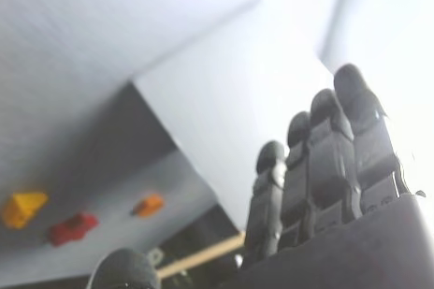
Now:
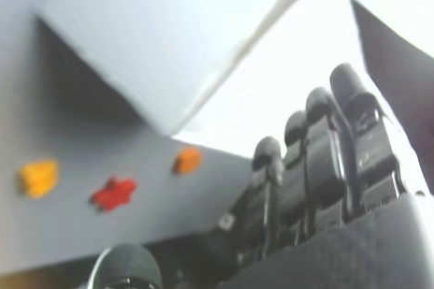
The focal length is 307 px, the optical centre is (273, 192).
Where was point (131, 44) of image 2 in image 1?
[225, 151]
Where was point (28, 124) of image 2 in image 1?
[51, 160]
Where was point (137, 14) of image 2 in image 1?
[236, 131]
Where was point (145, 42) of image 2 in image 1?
[238, 154]
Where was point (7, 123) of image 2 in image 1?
[35, 156]
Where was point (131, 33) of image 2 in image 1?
[227, 142]
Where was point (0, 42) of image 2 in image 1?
[84, 96]
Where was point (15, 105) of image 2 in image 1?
[54, 143]
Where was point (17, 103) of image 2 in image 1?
[58, 142]
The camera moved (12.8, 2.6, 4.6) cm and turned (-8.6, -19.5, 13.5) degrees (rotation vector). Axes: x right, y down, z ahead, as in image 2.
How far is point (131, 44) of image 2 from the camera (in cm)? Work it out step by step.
Match in image 1: (225, 151)
Lens distortion: small
Without the rotation = (225, 151) rotated by (8.6, 19.5, -13.5) degrees = (316, 103)
Shift in x = 316 - 131 = 185 px
Pixels from centre = 316 - 273 = 43 px
Depth = (focal length * move right - pixels from centre * move ahead) / shift = (307 * 12.8 - 43 * 4.6) / 185 = (3929.6 - 197.8) / 185 = 3731.8 / 185 = 20.2 cm
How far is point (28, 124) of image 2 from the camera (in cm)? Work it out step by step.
Match in image 1: (51, 160)
Lens distortion: small
Without the rotation = (51, 160) rotated by (8.6, 19.5, -13.5) degrees = (174, 156)
Shift in x = 174 - 28 = 146 px
Pixels from centre = 174 - 273 = -99 px
Depth = (focal length * move right - pixels from centre * move ahead) / shift = (307 * 12.8 - (-99) * 4.6) / 146 = (3929.6 - (-455.4)) / 146 = 4385 / 146 = 30.0 cm
